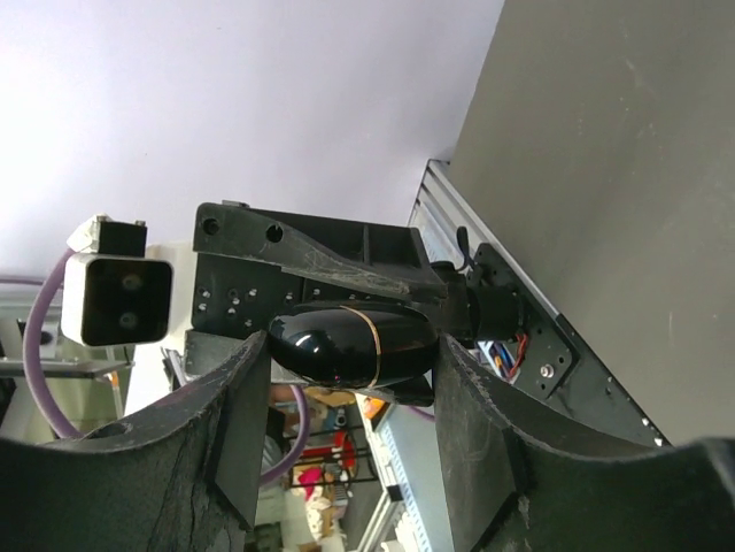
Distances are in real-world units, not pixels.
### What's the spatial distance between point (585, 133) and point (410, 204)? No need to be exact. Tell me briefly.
The estimated distance from point (410, 204) to point (585, 133) is 370 mm.

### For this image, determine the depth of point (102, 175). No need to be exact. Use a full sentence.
Relative to the camera, point (102, 175) sits at a depth of 596 mm.

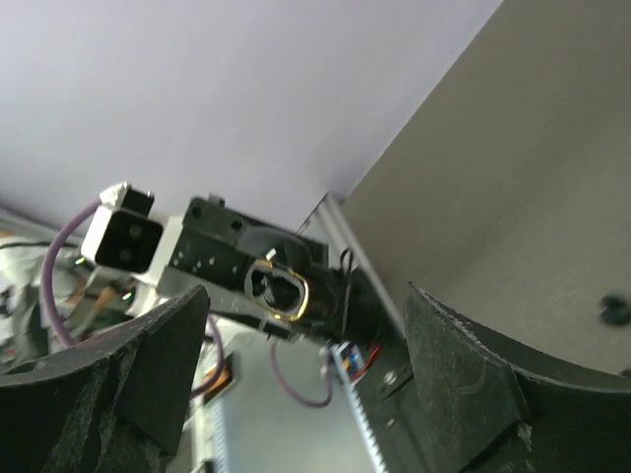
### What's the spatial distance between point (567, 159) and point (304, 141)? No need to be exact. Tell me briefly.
The estimated distance from point (304, 141) to point (567, 159) is 413 mm.

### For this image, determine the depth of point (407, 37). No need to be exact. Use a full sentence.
Relative to the camera, point (407, 37) sits at a depth of 626 mm.

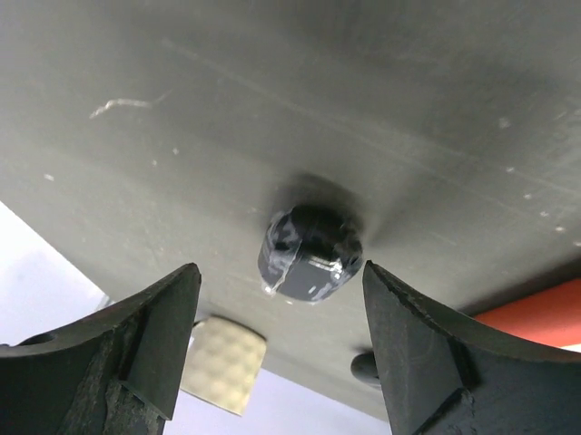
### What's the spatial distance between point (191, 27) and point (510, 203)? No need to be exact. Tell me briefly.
The estimated distance from point (510, 203) to point (191, 27) is 102 mm.

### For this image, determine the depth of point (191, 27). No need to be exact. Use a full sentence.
Relative to the camera, point (191, 27) sits at a depth of 94 mm.

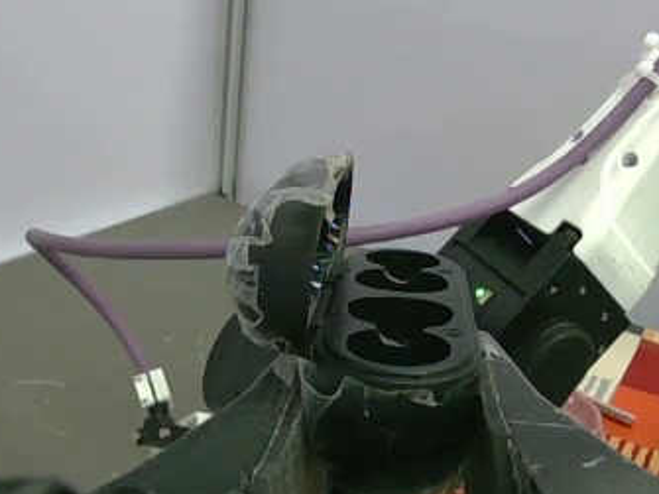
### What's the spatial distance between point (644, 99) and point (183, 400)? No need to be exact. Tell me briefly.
The estimated distance from point (183, 400) to point (644, 99) is 443 mm.

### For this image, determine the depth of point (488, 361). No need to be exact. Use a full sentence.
Relative to the camera, point (488, 361) sits at a depth of 124 mm.

